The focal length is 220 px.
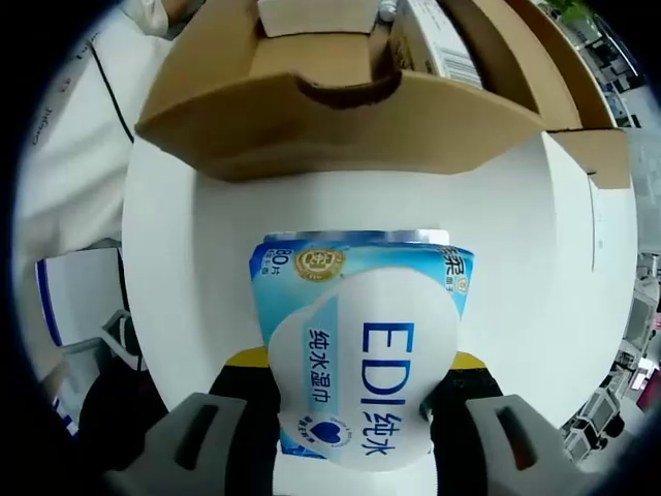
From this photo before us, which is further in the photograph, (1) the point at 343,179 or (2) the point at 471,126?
(1) the point at 343,179

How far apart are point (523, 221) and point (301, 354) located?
197 millimetres

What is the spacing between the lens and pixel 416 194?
13.8 centimetres

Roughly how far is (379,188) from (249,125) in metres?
0.094

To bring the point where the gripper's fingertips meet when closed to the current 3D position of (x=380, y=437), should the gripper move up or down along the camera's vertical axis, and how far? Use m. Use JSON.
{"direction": "down", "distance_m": 0.026}

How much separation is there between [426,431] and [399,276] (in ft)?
0.243

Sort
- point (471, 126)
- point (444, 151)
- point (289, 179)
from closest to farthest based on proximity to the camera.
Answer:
1. point (471, 126)
2. point (444, 151)
3. point (289, 179)

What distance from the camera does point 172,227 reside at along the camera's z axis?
13.1 centimetres

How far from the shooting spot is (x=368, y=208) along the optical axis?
13.7 centimetres

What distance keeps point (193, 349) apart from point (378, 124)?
0.206 meters

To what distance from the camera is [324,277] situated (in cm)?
7.6

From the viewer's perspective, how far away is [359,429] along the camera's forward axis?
0.230ft

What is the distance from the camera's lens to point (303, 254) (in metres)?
0.082

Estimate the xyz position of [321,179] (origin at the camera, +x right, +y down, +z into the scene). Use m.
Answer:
(-0.017, -0.047, 0.134)

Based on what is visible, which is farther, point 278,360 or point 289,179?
point 289,179

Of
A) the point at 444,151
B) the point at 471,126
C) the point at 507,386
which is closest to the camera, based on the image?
the point at 471,126

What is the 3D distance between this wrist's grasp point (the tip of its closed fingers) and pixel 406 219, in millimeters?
83

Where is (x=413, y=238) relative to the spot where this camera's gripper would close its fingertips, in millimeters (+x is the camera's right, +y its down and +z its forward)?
(31, -64, 7)

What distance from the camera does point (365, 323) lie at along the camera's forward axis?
0.070m

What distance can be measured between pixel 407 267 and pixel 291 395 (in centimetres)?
6.8

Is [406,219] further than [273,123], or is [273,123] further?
[406,219]

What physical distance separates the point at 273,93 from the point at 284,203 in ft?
0.300

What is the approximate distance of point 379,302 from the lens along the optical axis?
2.73 inches

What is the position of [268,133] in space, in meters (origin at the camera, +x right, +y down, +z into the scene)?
(-0.031, -0.046, 0.071)

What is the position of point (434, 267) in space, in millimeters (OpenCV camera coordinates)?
(32, 5, 76)

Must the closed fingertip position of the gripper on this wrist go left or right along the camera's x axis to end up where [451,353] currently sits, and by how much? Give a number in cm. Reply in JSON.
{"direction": "right", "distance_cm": 2.8}

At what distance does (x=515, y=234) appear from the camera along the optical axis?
0.144m
